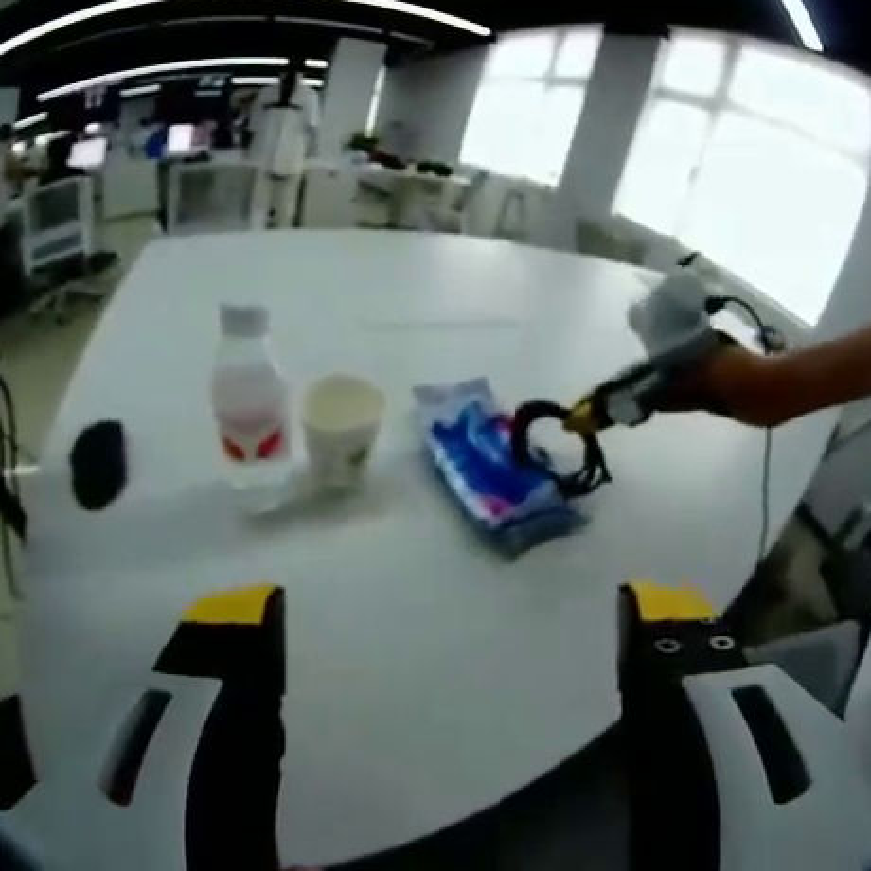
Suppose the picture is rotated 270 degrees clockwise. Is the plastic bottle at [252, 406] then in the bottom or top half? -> bottom
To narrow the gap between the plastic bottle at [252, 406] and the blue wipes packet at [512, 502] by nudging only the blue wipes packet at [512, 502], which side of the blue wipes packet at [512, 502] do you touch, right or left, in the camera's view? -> right
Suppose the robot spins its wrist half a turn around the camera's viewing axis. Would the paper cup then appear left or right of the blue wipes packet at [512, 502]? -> right
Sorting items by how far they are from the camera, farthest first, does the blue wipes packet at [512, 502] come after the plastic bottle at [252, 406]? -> no
